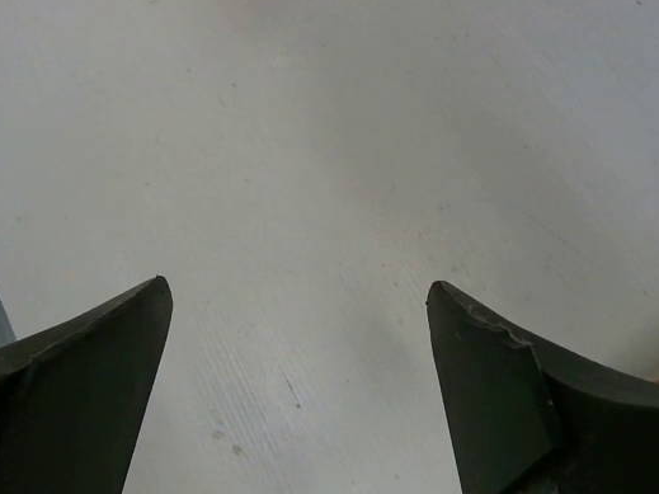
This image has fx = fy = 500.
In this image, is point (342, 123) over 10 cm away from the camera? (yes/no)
yes
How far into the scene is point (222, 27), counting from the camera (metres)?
0.362 m
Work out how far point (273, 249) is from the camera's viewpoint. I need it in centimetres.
33.3 cm
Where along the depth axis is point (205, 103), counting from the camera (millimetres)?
355 mm
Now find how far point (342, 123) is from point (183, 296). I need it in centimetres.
16.0 cm
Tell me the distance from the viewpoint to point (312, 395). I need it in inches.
12.4 in
